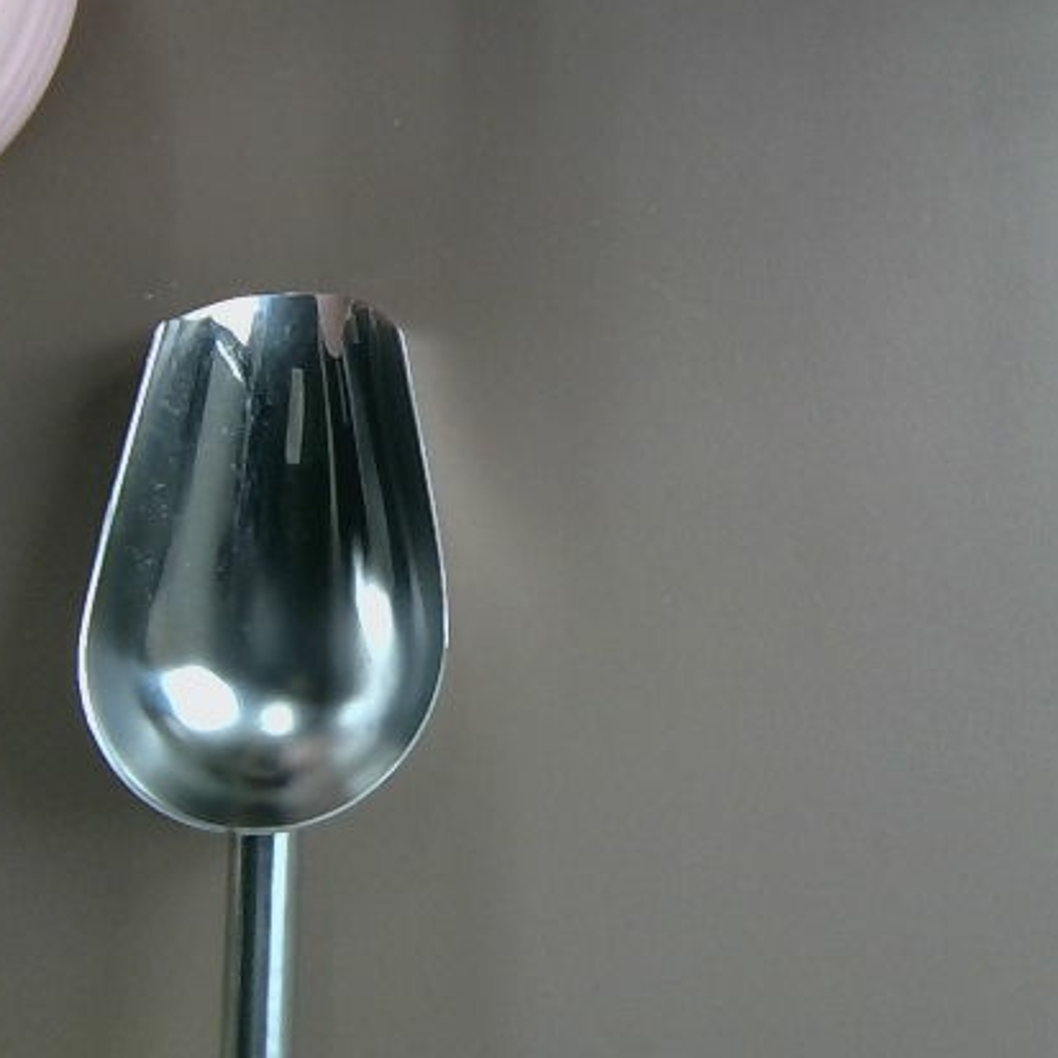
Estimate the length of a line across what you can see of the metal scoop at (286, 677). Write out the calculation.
Physical size ~ 9.4 cm
Edges: (83, 637), (429, 706)
Size in pixels = sqrt((429 - 83)**2 + (706 - 637)**2) = 353 px
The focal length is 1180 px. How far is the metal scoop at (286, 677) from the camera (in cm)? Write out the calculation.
Distance from the camera = focal length * physical size / size in pixels = 1180 * 9.4 / 353 = 31.4 cm
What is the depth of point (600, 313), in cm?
34.7
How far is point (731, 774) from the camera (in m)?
0.347
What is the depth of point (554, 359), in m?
0.348
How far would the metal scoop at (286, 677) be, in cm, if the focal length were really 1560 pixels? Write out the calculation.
Distance from the camera = focal length * physical size / size in pixels = 1560 * 9.4 / 353 = 41.5 cm
